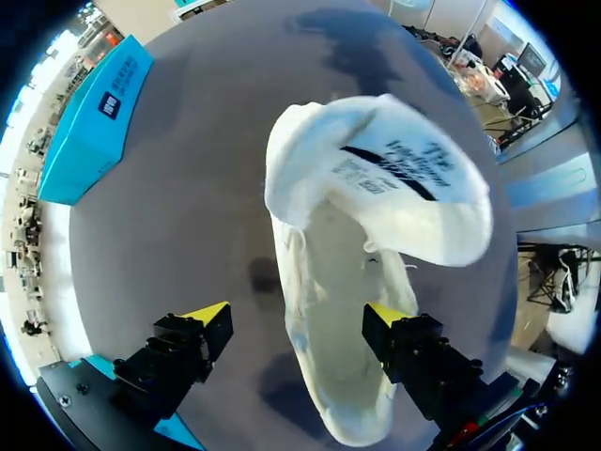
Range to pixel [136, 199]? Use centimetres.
22.9 centimetres
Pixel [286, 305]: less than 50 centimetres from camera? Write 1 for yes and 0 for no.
1
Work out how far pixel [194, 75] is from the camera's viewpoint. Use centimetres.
24.4 centimetres
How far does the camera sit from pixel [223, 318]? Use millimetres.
93 millimetres
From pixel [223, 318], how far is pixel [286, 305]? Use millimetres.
106 millimetres
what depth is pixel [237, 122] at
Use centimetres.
22.2 centimetres
